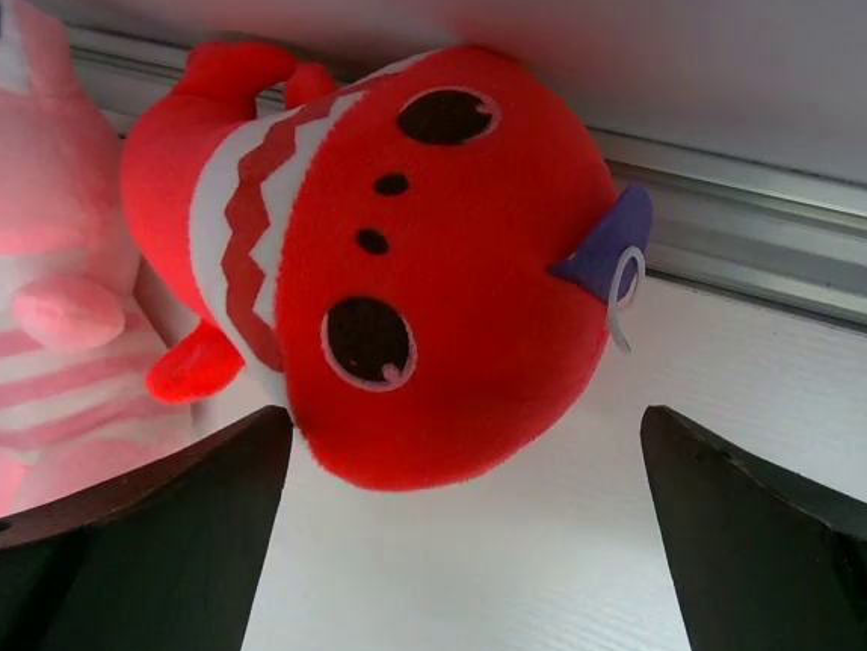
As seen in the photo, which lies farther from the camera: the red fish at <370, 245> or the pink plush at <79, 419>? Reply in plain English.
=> Between the pink plush at <79, 419> and the red fish at <370, 245>, the one that lies farther from the camera is the pink plush.
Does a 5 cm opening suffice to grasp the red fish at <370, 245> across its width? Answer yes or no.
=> no
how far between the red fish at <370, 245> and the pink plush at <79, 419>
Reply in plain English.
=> The pink plush at <79, 419> lies at a distance from the red fish at <370, 245> of about 6.3 in.
